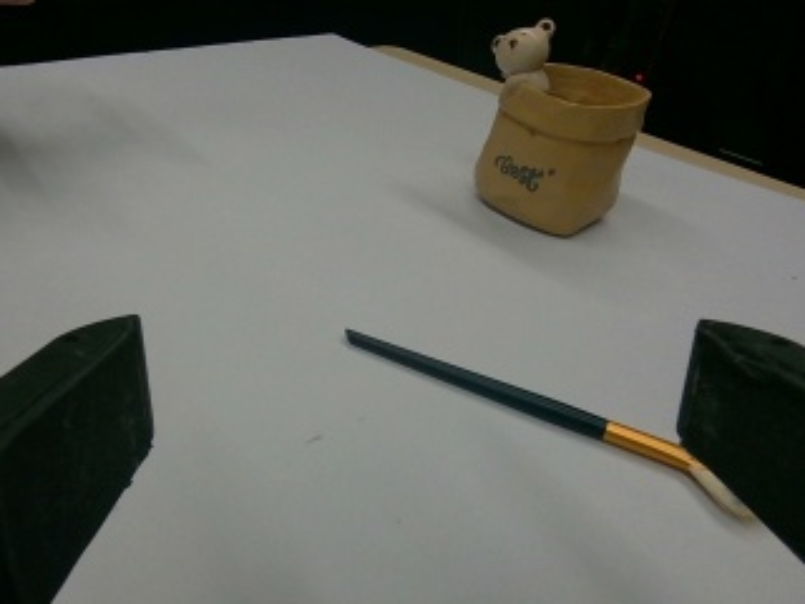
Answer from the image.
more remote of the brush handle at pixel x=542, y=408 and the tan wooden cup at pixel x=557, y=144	The tan wooden cup.
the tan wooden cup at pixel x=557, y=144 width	7.3 cm.
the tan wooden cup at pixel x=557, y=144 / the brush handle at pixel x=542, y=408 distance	15.2 cm.
